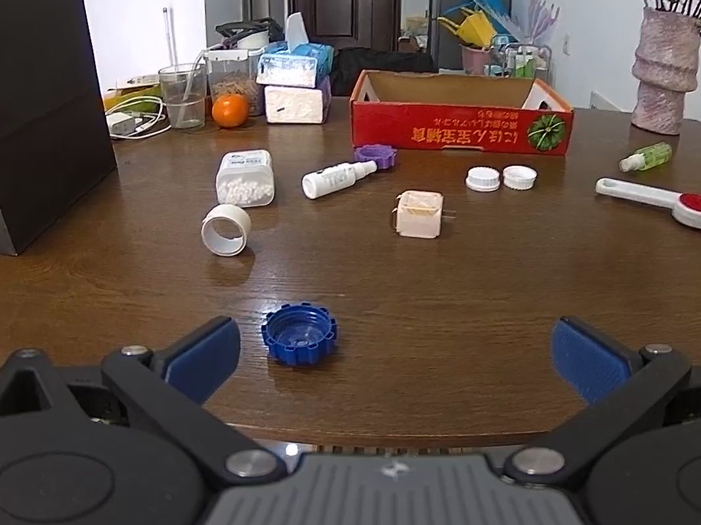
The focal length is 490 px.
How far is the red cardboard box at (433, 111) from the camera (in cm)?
70.2
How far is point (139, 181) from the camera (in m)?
0.589
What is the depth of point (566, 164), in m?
0.665
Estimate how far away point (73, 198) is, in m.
0.520
